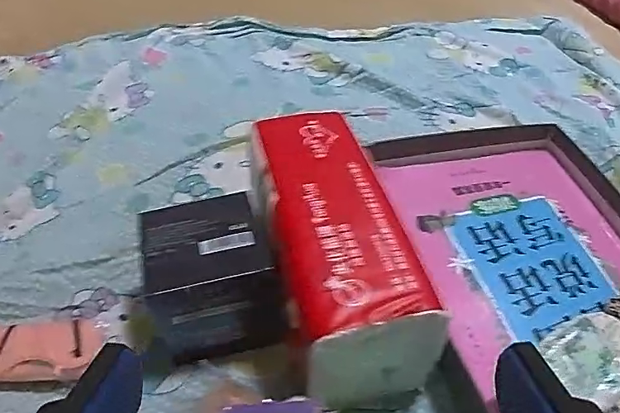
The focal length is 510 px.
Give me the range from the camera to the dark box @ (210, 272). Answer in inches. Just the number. 11
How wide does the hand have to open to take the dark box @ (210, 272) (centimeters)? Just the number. 7
